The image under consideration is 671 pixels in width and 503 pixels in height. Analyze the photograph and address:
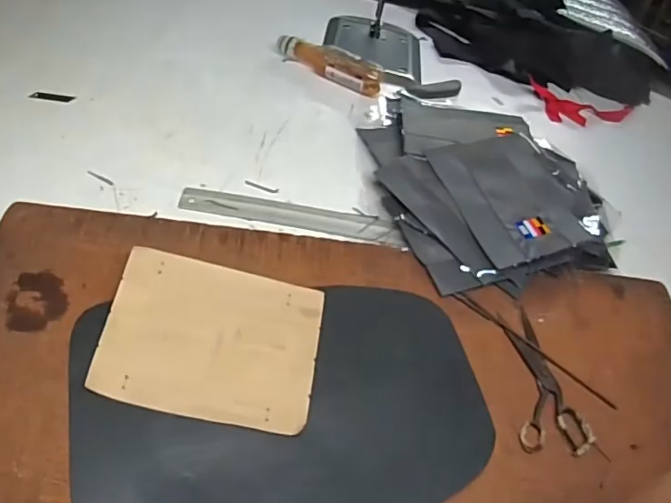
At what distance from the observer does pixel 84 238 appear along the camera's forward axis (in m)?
0.601

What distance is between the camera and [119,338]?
52.2cm

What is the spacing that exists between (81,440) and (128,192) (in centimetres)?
34.5

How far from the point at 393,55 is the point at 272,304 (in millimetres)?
612

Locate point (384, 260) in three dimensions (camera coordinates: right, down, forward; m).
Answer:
(0.058, 0.011, 0.663)

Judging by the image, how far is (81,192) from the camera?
2.206 ft

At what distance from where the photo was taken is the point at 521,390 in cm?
58.4

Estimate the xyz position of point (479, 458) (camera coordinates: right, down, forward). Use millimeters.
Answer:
(154, 207, 527)

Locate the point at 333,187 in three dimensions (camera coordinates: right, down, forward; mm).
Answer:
(-2, -86, 752)

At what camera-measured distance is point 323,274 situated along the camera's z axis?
24.94 inches

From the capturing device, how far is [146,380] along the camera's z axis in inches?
19.78

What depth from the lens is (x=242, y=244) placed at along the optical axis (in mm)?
644

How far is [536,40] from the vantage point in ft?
3.375

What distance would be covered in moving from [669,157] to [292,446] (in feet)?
3.257

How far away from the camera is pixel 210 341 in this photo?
1.792 ft

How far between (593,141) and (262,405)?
2.658 ft
